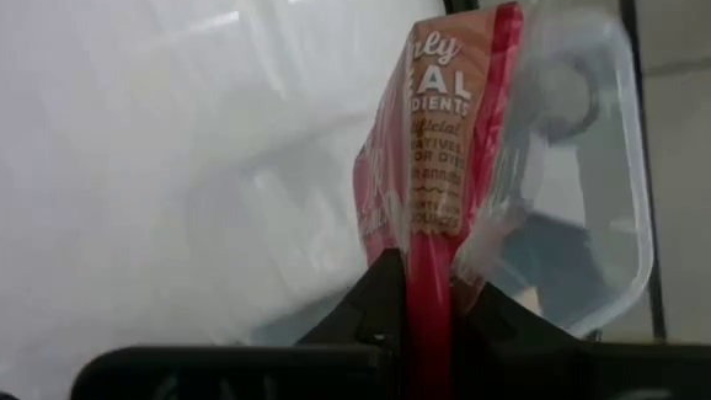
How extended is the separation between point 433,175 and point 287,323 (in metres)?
0.299

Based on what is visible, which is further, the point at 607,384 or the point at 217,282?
the point at 217,282

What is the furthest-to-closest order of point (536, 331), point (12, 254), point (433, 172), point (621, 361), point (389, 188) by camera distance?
point (12, 254) → point (389, 188) → point (433, 172) → point (536, 331) → point (621, 361)

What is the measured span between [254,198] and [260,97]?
7.8 cm

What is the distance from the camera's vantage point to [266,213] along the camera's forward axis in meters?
0.322

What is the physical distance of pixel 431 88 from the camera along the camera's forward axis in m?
0.089

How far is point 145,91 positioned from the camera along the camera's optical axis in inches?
10.97

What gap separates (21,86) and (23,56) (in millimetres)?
19

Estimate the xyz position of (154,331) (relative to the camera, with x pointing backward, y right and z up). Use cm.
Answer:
(-32.1, -16.0, -10.5)

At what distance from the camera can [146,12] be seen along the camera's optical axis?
267 millimetres

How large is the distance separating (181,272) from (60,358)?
0.108 m

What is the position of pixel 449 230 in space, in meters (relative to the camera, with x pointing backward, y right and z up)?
(-0.079, 0.019, -0.006)

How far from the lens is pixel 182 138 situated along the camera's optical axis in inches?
11.52

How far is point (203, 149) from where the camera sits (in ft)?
0.978

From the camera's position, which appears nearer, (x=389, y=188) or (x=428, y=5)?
(x=389, y=188)

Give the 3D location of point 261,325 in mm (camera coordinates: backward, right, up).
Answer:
(-344, -81, -108)

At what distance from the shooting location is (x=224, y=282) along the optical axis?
0.327 meters

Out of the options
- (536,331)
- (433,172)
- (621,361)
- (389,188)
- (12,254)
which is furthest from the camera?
(12,254)

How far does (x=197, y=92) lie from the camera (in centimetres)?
28.8

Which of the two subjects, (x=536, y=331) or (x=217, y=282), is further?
(x=217, y=282)

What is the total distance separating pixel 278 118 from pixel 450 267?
9.99 inches

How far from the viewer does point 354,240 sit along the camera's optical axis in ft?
1.146
